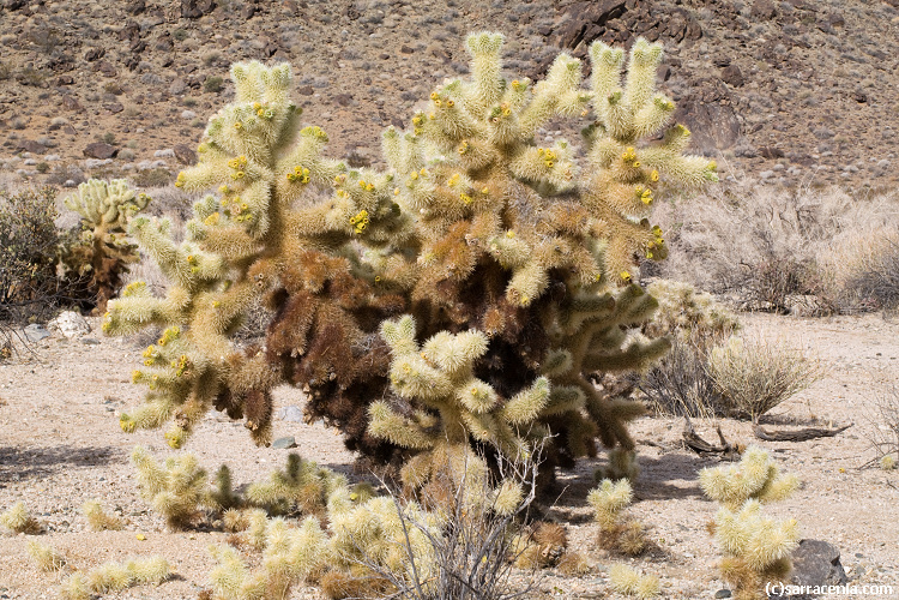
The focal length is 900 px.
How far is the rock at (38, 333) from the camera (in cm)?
1028.1
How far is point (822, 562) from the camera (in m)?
3.695
